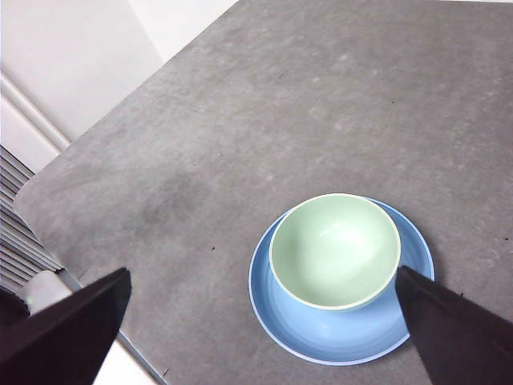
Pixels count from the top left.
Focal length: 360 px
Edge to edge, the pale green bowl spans 0.14 m.
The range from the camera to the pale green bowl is 0.43 m.
